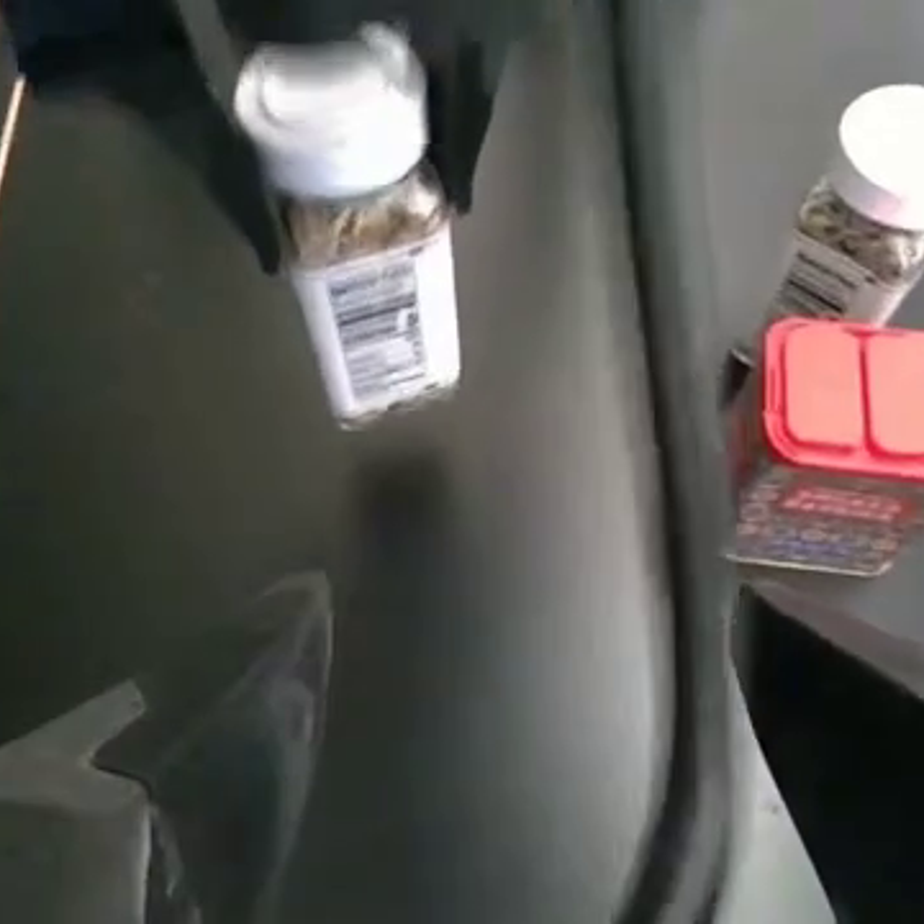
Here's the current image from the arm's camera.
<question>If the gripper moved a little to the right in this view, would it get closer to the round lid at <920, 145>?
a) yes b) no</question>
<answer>a</answer>
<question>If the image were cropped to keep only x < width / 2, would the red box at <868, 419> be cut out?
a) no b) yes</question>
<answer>b</answer>
